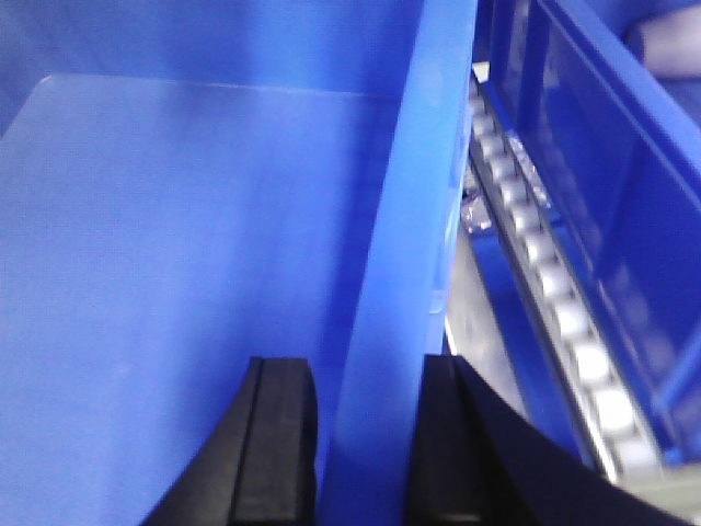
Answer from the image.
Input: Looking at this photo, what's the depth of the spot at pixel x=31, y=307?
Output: 0.306 m
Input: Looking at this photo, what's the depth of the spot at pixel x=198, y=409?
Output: 0.269 m
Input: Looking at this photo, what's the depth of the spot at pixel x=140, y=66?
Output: 0.374 m
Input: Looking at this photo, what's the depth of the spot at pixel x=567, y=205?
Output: 0.452 m
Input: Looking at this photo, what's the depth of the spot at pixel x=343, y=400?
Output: 0.109 m
